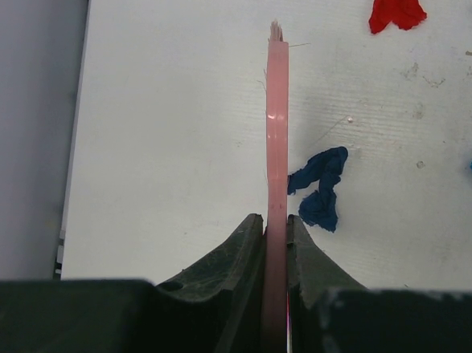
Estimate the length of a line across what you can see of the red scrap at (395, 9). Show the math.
Physical size ≈ 4.5 cm
Endpoints: (372, 9), (423, 9)
Apparent size = 423 - 372 = 51 px
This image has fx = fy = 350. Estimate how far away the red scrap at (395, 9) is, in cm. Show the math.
Depth = focal length · physical size / apparent size = 350 · 4.5 / 51 = 30.9 cm
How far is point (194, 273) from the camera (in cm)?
8.3
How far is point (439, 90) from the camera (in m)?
0.320
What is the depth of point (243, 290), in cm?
7.6
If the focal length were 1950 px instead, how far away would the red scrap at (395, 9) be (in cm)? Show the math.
Depth = focal length · physical size / apparent size = 1950 · 4.5 / 51 = 172.1 cm
